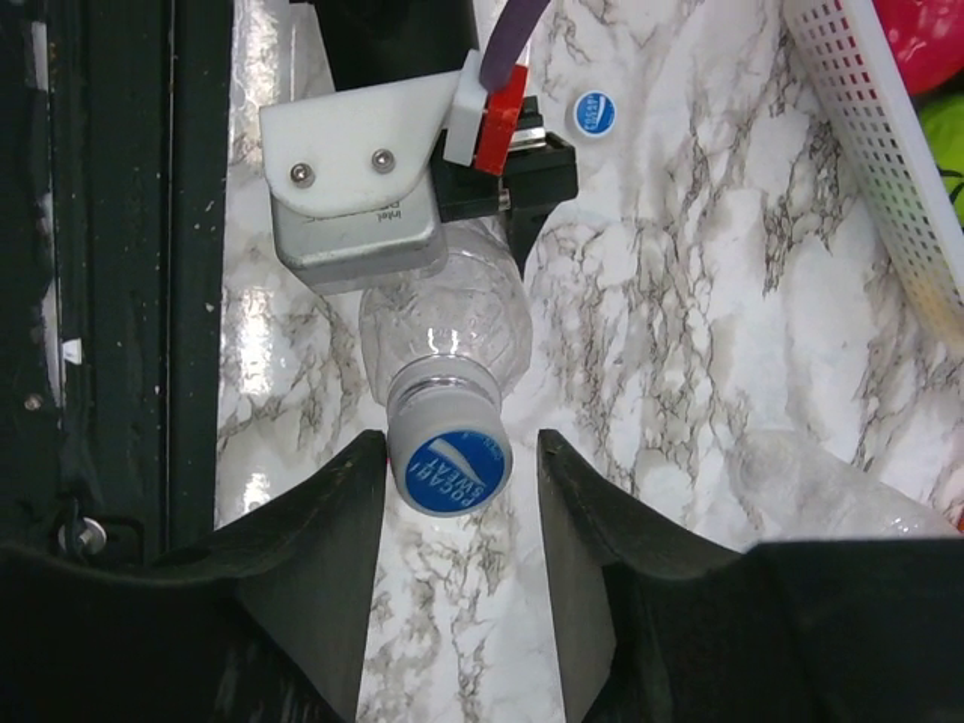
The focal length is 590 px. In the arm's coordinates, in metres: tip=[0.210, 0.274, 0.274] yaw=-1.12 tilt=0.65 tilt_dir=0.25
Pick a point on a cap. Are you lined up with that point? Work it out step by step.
Cap: at (449, 451)
Spot straight below the gripper: (461, 442)
Gap right in the picture ≈ -0.004 m
Gap up in the picture ≈ 0.001 m
Picture right, in the arm's axes = (cos(yaw), sin(yaw)) = (cos(-1.12), sin(-1.12)) = (0.436, -0.900)
Picture up, in the arm's axes = (-sin(yaw), cos(yaw)) = (0.900, 0.436)
Move = gap right * picture right + gap up * picture up = -0.004 * (0.436, -0.900) + 0.001 * (0.900, 0.436) = (-0.001, 0.004) m
New position = tip + move = (0.210, 0.274) + (-0.001, 0.004) = (0.209, 0.278) m
Distance to move = sqrt((-0.001)^2 + 0.004^2) = 0.004 m
Lined up (within 0.02 m)? 0.004 < 0.02, so yes
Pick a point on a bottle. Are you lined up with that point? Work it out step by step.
Bottle: at (446, 338)
Spot straight below the gripper: (461, 442)
Gap right in the picture ≈ -0.001 m
Gap up in the picture ≈ 0.023 m
Picture right, in the arm's axes = (cos(yaw), sin(yaw)) = (cos(-1.12), sin(-1.12)) = (0.436, -0.900)
Picture up, in the arm's axes = (-sin(yaw), cos(yaw)) = (0.900, 0.436)
Move = gap right * picture right + gap up * picture up = -0.001 * (0.436, -0.900) + 0.023 * (0.900, 0.436) = (0.020, 0.011) m
New position = tip + move = (0.210, 0.274) + (0.020, 0.011) = (0.230, 0.285) m
Distance to move = sqrt(0.020^2 + 0.011^2) = 0.023 m
Lined up (within 0.02 m)? 0.023 >= 0.02, so no
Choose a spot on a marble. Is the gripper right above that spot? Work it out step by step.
Marble: at (714, 286)
Spot straight below the gripper: (461, 442)
Gap right in the picture ≈ 0.210 m
Gap up in the picture ≈ 0.007 m
Picture right, in the arm's axes = (cos(yaw), sin(yaw)) = (cos(-1.12), sin(-1.12)) = (0.436, -0.900)
Picture up, in the arm's axes = (-sin(yaw), cos(yaw)) = (0.900, 0.436)
Move = gap right * picture right + gap up * picture up = 0.210 * (0.436, -0.900) + 0.007 * (0.900, 0.436) = (0.098, -0.186) m
New position = tip + move = (0.210, 0.274) + (0.098, -0.186) = (0.308, 0.088) m
Distance to move = sqrt(0.098^2 + (-0.186)^2) = 0.210 m
Lined up (within 0.02 m)? 0.210 >= 0.02, so no
